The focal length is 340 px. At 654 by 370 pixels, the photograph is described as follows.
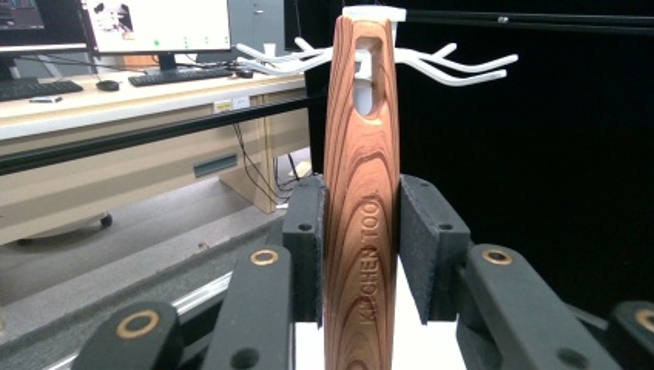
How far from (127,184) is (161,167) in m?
0.146

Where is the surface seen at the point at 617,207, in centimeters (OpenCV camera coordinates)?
(85.1, 6.5, 97.3)

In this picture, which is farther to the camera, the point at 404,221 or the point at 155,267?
the point at 155,267

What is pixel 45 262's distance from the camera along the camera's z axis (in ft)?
5.120

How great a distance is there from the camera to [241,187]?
81.82 inches

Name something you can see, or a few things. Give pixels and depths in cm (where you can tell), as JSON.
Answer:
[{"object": "handle", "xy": [363, 191], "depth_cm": 9.7}, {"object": "white hooks", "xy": [454, 65]}]

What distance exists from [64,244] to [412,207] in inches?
83.17

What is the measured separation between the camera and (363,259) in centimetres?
9.7

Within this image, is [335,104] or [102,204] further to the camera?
[102,204]

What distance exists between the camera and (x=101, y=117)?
1.172 meters

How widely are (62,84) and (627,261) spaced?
211.6 centimetres

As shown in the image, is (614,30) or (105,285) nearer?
(614,30)

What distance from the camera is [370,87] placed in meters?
0.100

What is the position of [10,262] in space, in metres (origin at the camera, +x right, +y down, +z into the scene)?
(-1.484, 0.363, 1.556)

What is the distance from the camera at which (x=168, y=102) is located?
1314mm

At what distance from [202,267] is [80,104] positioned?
32.37 inches

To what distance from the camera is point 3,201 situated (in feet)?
3.672

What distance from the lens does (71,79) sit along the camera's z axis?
1.476 metres
